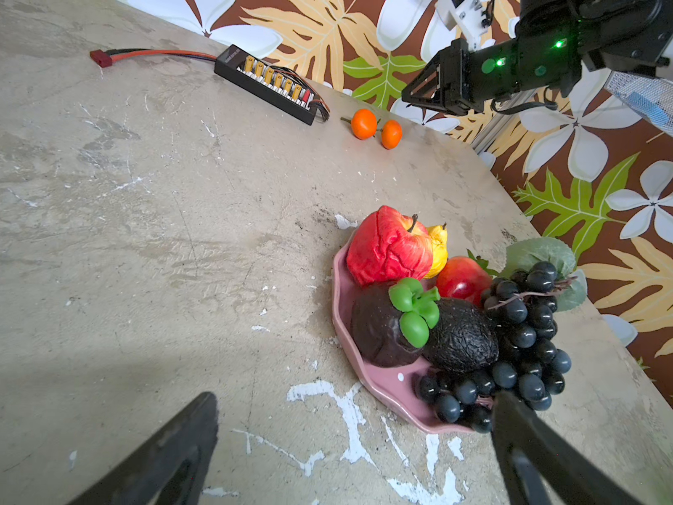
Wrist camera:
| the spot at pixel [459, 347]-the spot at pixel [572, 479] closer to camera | the spot at pixel [572, 479] |
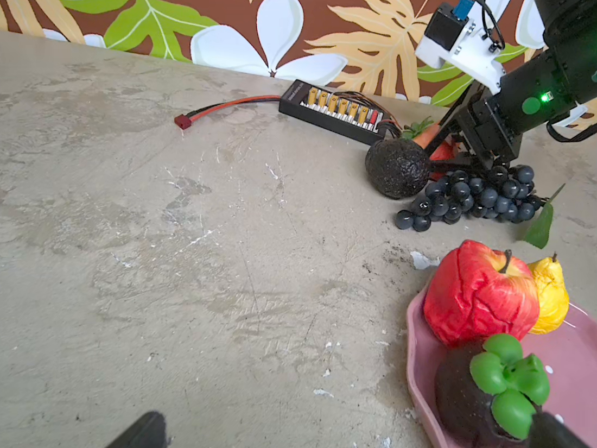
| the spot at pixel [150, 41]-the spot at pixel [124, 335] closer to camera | the spot at pixel [124, 335] |
